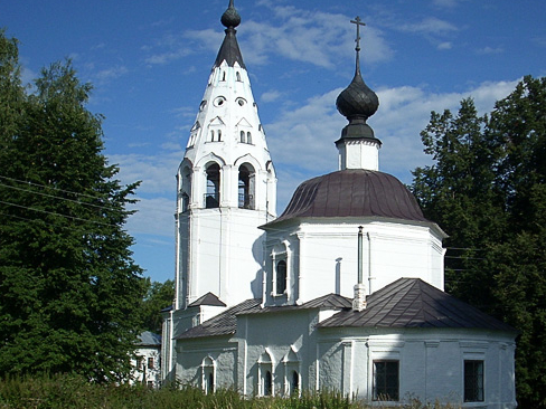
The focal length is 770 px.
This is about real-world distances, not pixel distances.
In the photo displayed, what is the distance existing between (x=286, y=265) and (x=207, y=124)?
1042 cm

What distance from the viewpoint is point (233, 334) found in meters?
30.8

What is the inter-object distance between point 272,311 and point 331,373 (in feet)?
12.4

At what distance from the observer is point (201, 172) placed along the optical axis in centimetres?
3676

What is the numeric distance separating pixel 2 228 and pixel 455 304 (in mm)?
14334

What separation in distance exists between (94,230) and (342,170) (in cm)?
1127

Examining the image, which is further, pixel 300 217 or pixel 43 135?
pixel 300 217

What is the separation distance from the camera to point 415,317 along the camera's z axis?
2391cm

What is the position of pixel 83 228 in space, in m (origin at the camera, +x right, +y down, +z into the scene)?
(-5.51, 0.72, 23.07)

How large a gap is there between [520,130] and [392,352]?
538 inches

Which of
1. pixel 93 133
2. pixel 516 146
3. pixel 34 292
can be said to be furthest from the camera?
pixel 516 146

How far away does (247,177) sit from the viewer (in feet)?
122

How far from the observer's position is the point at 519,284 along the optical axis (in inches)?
1073

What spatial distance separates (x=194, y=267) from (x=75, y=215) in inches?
510

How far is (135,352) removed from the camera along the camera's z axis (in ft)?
78.3

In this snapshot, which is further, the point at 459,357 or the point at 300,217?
the point at 300,217

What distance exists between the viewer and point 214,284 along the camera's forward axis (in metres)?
35.9

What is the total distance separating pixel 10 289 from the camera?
21796 mm

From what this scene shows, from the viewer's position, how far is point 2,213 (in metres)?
23.2

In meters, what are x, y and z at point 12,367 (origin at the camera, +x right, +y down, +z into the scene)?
(-6.93, 4.36, 21.05)

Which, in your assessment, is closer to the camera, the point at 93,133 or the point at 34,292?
the point at 34,292

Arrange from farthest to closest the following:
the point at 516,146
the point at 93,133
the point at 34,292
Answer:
the point at 516,146, the point at 93,133, the point at 34,292

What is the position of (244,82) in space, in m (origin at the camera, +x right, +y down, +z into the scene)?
(-1.34, -5.87, 37.80)
